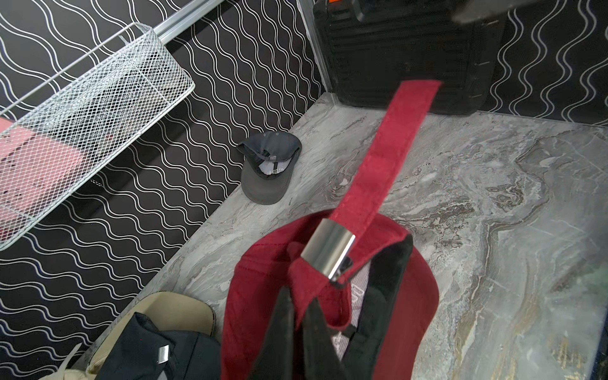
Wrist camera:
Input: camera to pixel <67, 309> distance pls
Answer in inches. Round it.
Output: 20 in.
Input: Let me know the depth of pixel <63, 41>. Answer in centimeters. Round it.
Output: 38 cm.
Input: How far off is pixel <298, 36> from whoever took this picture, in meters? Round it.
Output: 0.69 m.
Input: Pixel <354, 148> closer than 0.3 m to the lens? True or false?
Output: False.
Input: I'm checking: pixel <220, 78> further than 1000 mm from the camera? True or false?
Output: False.
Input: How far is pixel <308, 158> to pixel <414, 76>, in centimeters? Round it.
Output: 32 cm.
